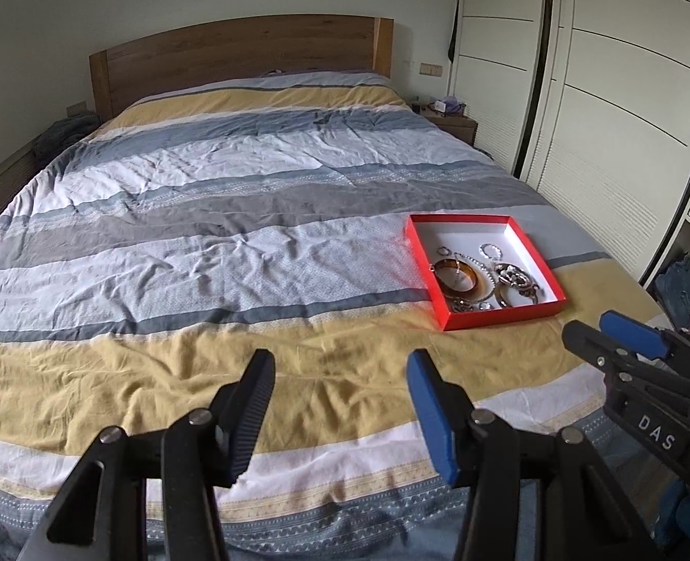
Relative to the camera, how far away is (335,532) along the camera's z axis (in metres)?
0.20

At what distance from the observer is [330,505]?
21.9 cm

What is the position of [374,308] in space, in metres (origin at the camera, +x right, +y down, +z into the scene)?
(0.038, 0.035, 0.405)

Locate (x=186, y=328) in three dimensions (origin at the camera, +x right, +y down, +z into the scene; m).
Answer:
(-0.196, 0.061, 0.357)

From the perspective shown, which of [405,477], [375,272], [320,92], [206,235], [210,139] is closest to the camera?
[405,477]

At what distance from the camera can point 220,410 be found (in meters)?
0.08

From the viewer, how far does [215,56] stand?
1348 mm

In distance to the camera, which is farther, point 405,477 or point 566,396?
point 566,396

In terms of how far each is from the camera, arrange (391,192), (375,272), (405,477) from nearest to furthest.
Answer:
1. (405,477)
2. (375,272)
3. (391,192)

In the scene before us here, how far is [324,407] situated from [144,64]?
2.00 meters

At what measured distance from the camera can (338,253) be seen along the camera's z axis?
1.575 ft

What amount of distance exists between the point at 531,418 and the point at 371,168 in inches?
24.93

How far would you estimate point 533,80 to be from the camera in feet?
3.81

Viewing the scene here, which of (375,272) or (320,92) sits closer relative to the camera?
(375,272)

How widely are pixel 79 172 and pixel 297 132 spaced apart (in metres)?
0.81

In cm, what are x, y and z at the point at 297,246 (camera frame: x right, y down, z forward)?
(-7.5, -5.3, 49.1)

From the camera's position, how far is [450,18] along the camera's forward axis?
1.51 m

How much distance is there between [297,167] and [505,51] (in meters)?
1.52

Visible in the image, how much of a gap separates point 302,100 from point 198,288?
1221mm

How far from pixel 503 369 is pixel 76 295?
24.26 inches

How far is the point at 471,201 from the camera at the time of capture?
62.8cm

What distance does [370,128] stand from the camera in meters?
1.05
